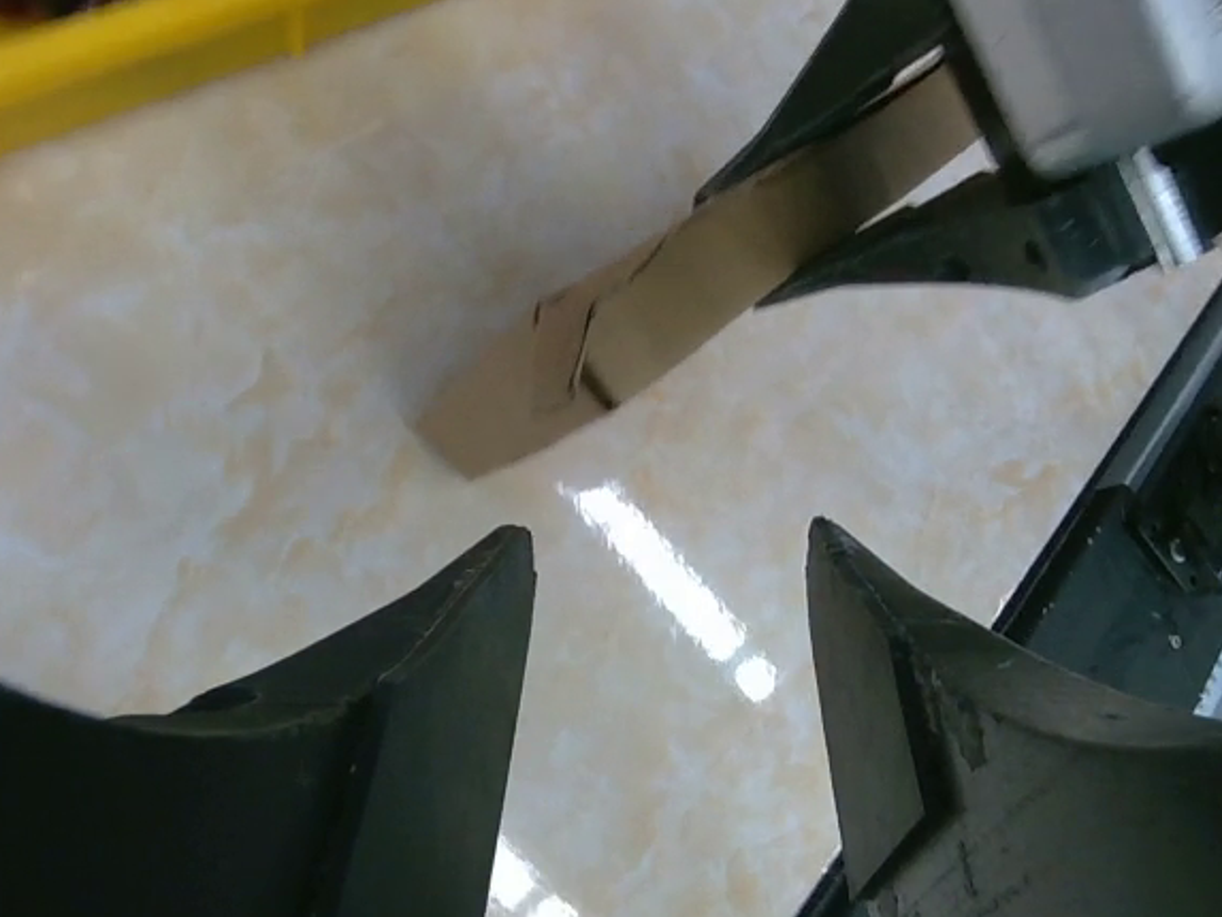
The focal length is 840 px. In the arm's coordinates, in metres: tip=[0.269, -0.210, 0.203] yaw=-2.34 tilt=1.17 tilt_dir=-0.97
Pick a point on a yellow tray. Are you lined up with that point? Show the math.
Yellow tray: pixel (45, 77)
Where the gripper would land if it went straight down: (467, 603)
Gap right in the image ~ -0.143 m
Gap up in the image ~ 0.142 m
Image right, in the arm's axes = (cos(yaw), sin(yaw)) = (cos(-2.34), sin(-2.34)) = (-0.696, -0.718)
Image up, in the arm's axes = (-sin(yaw), cos(yaw)) = (0.718, -0.696)
Move = gap right * image right + gap up * image up = -0.143 * (-0.696, -0.718) + 0.142 * (0.718, -0.696) = (0.201, 0.004) m
New position = tip + move = (0.269, -0.210) + (0.201, 0.004) = (0.470, -0.206) m
Distance to move = sqrt(0.201**2 + 0.004**2) = 0.201 m
Lined up (within 0.02 m)? 0.201 >= 0.02, so no
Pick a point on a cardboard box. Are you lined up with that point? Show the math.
Cardboard box: pixel (600, 340)
Where the gripper would land if it went straight down: (467, 603)
Gap right in the image ~ 0.000 m
Gap up in the image ~ 0.053 m
Image right, in the arm's axes = (cos(yaw), sin(yaw)) = (cos(-2.34), sin(-2.34)) = (-0.696, -0.718)
Image up, in the arm's axes = (-sin(yaw), cos(yaw)) = (0.718, -0.696)
Move = gap right * image right + gap up * image up = 0.000 * (-0.696, -0.718) + 0.053 * (0.718, -0.696) = (0.038, -0.037) m
New position = tip + move = (0.269, -0.210) + (0.038, -0.037) = (0.307, -0.247) m
Distance to move = sqrt(0.038**2 + (-0.037)**2) = 0.053 m
Lined up (within 0.02 m)? 0.053 >= 0.02, so no
